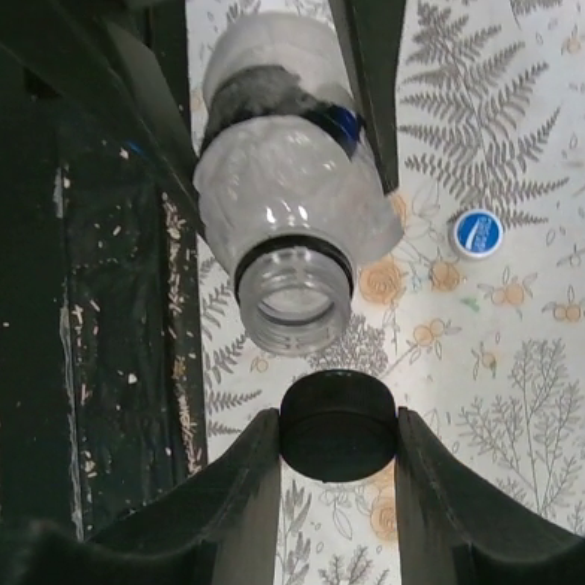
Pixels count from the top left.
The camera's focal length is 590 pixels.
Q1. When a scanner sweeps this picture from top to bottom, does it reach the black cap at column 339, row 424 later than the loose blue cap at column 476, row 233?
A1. yes

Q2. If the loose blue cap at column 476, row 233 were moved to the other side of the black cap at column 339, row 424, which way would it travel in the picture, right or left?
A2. left

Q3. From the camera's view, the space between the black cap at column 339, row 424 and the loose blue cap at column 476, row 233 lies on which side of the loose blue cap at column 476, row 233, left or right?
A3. left

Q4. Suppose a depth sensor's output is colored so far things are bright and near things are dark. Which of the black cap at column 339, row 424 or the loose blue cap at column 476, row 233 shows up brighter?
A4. the loose blue cap

